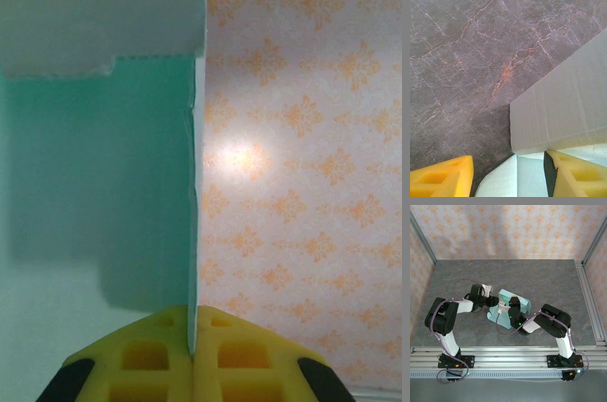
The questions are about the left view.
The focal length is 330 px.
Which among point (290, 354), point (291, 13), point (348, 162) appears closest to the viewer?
point (290, 354)

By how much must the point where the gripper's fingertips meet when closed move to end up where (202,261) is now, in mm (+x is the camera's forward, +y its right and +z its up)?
(496, 5, -73)

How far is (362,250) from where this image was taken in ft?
1.820

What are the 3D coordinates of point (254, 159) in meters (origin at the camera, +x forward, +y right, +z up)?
(0.503, 0.082, 0.063)

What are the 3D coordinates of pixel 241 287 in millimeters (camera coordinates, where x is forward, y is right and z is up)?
(609, 75, -160)

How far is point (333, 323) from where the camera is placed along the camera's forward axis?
626 millimetres

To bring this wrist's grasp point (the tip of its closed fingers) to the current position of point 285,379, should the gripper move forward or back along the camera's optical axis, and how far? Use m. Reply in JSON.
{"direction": "back", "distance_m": 0.035}

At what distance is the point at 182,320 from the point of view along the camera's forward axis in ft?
0.268

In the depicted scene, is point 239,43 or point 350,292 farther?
point 350,292

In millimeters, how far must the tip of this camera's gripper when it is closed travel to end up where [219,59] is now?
420

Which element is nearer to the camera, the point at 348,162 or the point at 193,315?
the point at 193,315

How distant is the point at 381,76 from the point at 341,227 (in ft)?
0.768

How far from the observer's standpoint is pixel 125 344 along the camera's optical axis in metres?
0.071

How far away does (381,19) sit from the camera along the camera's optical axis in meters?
0.413

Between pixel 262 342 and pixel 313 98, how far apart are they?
0.449 m

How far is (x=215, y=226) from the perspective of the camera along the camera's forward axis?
1.829ft

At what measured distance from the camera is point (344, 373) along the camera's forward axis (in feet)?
2.217

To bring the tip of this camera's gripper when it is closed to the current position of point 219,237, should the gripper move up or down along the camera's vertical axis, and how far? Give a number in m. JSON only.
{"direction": "down", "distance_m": 0.030}

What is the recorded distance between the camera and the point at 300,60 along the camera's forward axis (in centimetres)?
44.0

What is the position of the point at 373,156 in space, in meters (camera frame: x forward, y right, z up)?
(0.487, 0.255, 0.065)

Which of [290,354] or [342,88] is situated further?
[342,88]

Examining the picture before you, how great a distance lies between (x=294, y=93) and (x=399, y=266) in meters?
0.350

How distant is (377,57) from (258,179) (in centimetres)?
22.7

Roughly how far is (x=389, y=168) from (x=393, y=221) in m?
0.092

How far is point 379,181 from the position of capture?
502 mm

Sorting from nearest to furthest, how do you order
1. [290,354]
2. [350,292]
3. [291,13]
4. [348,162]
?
[290,354]
[291,13]
[348,162]
[350,292]
